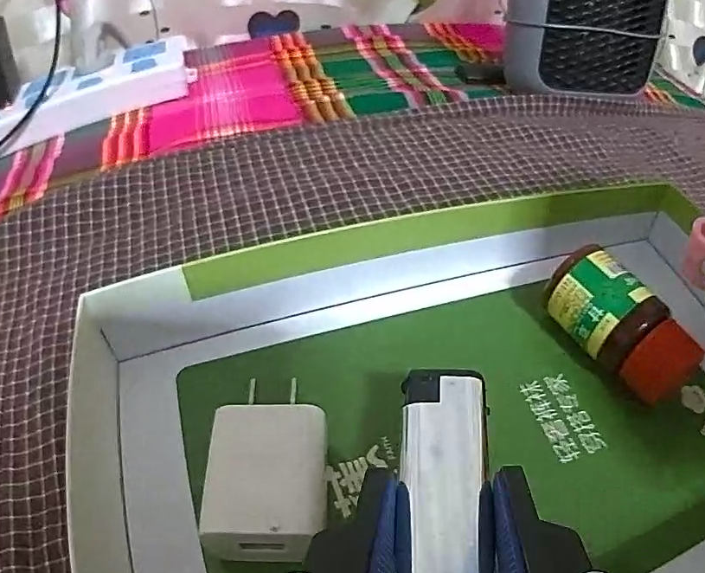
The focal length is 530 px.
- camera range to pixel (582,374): 6.8 inches.
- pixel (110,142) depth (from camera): 12.0 inches.
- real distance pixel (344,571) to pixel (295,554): 2.1 inches.
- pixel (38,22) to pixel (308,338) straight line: 15.4 inches.
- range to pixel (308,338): 7.4 inches.
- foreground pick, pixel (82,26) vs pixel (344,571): Pixel (344,571).
